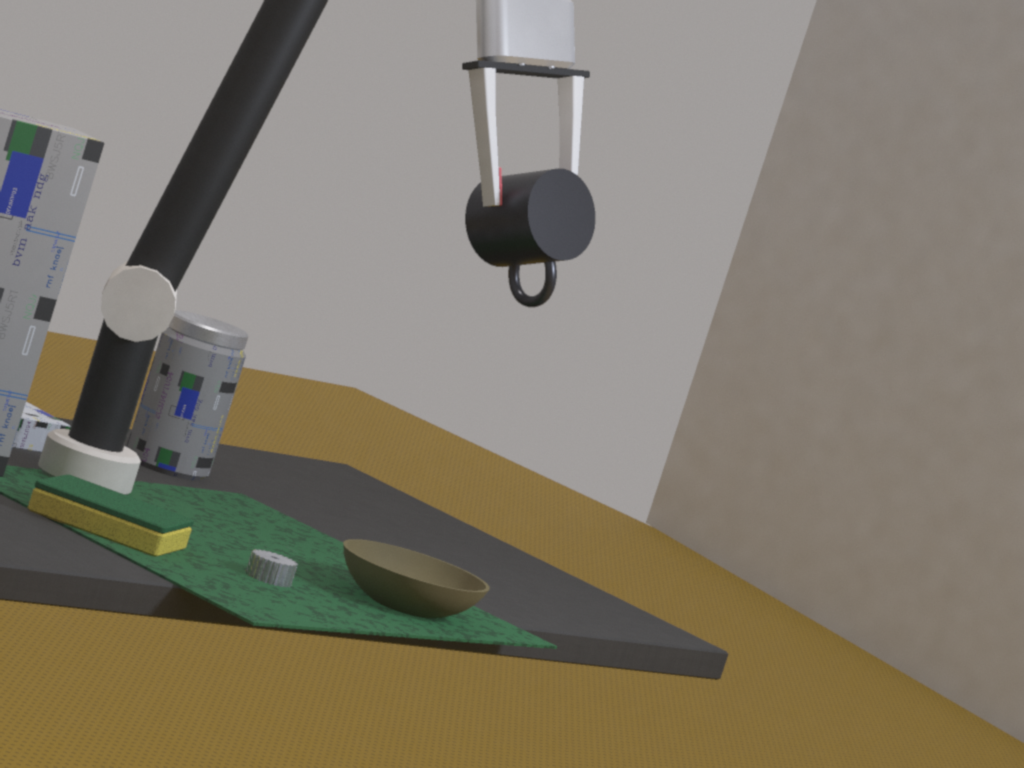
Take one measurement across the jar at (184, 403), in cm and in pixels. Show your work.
Real size ≈ 14.6 cm
Opposite edges: (163, 473), (211, 318)
Size in pixels = √((211 − 163)² + (473 − 318)²) = 162 px
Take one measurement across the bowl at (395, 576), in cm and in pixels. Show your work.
Real size ≈ 11.0 cm
Opposite edges: (345, 560), (474, 603)
Size in pixels = √((474 − 345)² + (603 − 560)²) = 136 px
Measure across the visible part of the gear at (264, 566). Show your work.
Real size ≈ 3.7 cm
Opposite edges: (249, 561), (293, 575)
Size in pixels = √((293 − 249)² + (575 − 561)²) = 46 px
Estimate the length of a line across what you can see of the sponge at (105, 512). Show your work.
Real size ≈ 12.8 cm
Opposite edges: (35, 487), (186, 542)
Size in pixels = √((186 − 35)² + (542 − 487)²) = 161 px
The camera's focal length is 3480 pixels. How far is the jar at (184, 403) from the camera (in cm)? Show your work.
Distance = focal length × real size ÷ size in pixels = 3480 × 14.6 ÷ 162 = 313.6 cm
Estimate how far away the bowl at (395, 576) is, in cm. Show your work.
Distance = focal length × real size ÷ size in pixels = 3480 × 11.0 ÷ 136 = 281.5 cm
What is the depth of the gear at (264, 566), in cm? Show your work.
Distance = focal length × real size ÷ size in pixels = 3480 × 3.7 ÷ 46 = 279.9 cm
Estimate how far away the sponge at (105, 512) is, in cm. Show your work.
Distance = focal length × real size ÷ size in pixels = 3480 × 12.8 ÷ 161 = 276.7 cm
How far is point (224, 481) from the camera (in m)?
3.184
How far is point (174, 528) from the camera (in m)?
2.749
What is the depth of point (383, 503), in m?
3.343
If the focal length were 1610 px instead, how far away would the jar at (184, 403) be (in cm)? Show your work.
Distance = focal length × real size ÷ size in pixels = 1610 × 14.6 ÷ 162 = 145.1 cm
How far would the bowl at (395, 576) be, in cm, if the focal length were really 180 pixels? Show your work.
Distance = focal length × real size ÷ size in pixels = 180 × 11.0 ÷ 136 = 14.6 cm
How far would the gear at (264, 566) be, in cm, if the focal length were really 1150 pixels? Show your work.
Distance = focal length × real size ÷ size in pixels = 1150 × 3.7 ÷ 46 = 92.5 cm
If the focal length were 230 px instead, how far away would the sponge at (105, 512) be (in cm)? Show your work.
Distance = focal length × real size ÷ size in pixels = 230 × 12.8 ÷ 161 = 18.3 cm
